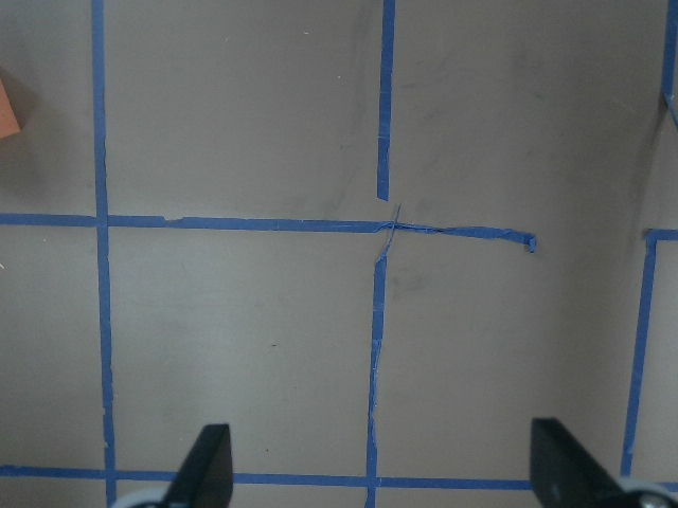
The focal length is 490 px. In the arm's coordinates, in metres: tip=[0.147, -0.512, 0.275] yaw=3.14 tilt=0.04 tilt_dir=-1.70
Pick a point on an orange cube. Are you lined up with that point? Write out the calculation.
Orange cube: pixel (7, 121)
Going straight down, the gripper lands at: (356, 301)
Offset right in the picture ≈ -0.289 m
Offset up in the picture ≈ 0.165 m
Picture right, in the arm's axes = (cos(yaw), sin(yaw)) = (cos(3.14), sin(3.14)) = (-1.000, 0.002)
Picture up, in the arm's axes = (-sin(yaw), cos(yaw)) = (-0.002, -1.000)
Move = offset right × picture right + offset up × picture up = -0.289 × (-1.000, 0.002) + 0.165 × (-0.002, -1.000) = (0.289, -0.166) m
Goal = tip + move = (0.147, -0.512) + (0.289, -0.166) = (0.436, -0.678) m
Length of the move = √(0.289² + (-0.166)²) = 0.333 m
Lined up (within 0.02 m)? 0.333 ≥ 0.02, so no
